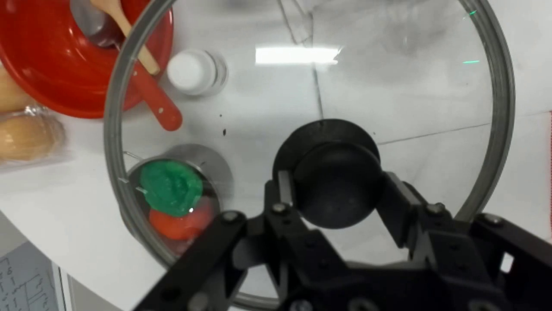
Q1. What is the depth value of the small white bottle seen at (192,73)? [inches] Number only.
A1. 10.2

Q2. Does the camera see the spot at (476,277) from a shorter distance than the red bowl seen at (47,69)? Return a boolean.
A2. true

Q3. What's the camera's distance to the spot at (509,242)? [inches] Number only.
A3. 4.2

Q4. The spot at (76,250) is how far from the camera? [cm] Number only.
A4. 38.9

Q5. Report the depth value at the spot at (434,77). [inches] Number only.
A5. 11.9

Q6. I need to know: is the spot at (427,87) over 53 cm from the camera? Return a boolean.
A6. false

